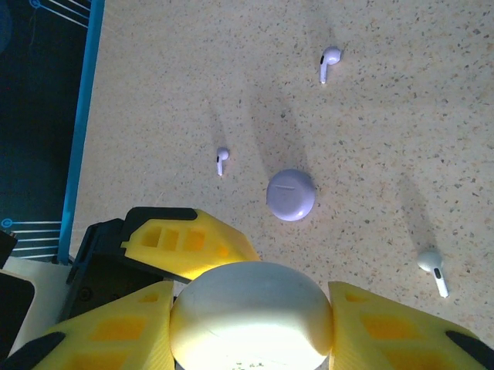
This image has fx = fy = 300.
Judging by the image, how wide do you think the charging case at (x=291, y=194) is? Use centimeters. Answer: about 4.8 centimeters
Is it the earbuds at (x=330, y=62) or the white case at (x=251, y=328) that's farther from the camera? Answer: the earbuds
The earbuds at (x=330, y=62) and the bench at (x=387, y=139): distance? Use centimeters. Answer: about 9.1 centimeters
